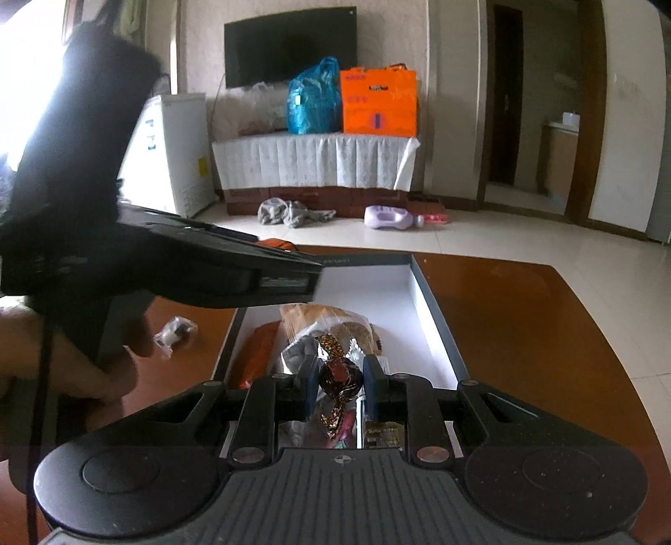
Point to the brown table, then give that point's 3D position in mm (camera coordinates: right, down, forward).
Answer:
(524,319), at (195, 35, 286)

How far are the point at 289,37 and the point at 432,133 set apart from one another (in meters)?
1.080

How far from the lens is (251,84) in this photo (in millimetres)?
1632

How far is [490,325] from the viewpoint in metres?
0.281

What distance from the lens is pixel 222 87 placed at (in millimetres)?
1706

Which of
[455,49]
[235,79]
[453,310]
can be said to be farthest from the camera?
[235,79]

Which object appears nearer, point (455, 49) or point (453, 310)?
point (453, 310)

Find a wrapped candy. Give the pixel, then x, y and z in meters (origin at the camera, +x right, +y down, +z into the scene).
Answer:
(339, 375), at (0.000, 0.035, 0.119)

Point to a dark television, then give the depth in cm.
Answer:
[289, 44], 145.8 cm

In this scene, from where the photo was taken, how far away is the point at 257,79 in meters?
1.608

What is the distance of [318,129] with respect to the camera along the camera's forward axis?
154.6 cm

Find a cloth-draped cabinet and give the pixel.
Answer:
(313, 162)

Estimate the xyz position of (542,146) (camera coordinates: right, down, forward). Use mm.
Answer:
(1972, -1359, 2328)

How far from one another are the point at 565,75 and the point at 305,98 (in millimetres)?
2653

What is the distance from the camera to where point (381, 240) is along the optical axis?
58.83 inches

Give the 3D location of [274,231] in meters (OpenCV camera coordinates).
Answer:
(-0.349, -0.292, 1.609)

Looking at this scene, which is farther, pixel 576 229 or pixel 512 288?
pixel 576 229

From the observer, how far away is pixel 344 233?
1.567 metres

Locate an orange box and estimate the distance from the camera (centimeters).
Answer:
(380, 103), 136.0 centimeters

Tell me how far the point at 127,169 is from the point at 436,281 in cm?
195.7

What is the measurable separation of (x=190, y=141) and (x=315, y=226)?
1.001 m

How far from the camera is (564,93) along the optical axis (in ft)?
6.511
